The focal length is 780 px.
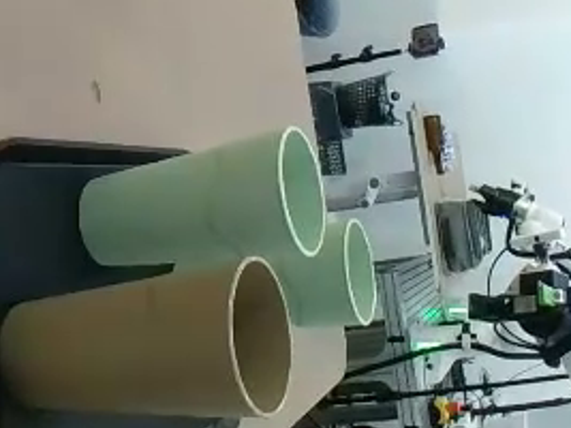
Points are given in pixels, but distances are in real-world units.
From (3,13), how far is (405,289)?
208.4cm

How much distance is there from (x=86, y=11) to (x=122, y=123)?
3.76 inches

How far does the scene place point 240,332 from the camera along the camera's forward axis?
439 millimetres

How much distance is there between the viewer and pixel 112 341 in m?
0.389

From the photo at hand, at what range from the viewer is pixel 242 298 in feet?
1.429

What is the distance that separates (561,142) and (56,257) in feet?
10.136

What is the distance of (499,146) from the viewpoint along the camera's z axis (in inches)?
130.01

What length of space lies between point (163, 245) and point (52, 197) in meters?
0.082

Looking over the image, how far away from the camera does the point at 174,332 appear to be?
0.375 metres

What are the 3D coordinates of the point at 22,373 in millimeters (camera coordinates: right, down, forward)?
(-150, 90, 417)

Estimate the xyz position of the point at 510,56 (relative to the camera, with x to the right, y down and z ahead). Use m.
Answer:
(0.982, -0.691, 3.261)

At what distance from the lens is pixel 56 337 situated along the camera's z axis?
405mm

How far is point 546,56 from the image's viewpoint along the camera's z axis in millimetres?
3228

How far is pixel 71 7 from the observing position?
0.564 meters

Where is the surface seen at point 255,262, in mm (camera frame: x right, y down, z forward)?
(-17, 26, 424)

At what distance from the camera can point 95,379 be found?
0.397 metres
